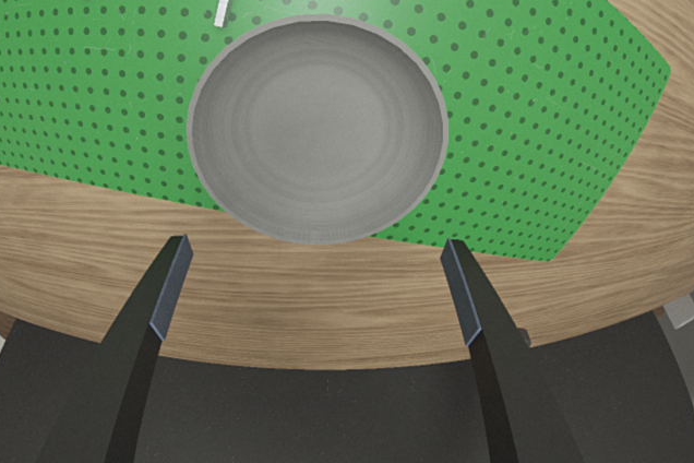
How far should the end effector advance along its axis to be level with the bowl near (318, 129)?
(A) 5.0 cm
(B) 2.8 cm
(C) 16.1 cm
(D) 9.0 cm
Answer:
(D)
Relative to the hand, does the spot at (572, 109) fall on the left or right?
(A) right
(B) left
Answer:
(A)
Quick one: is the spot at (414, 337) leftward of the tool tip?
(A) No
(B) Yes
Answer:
(A)
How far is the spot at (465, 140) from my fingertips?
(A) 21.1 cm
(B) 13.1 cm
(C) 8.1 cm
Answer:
(B)
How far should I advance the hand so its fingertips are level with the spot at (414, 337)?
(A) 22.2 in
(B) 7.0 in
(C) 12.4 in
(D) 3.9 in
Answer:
(D)
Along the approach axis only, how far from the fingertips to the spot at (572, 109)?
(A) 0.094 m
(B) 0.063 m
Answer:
(A)
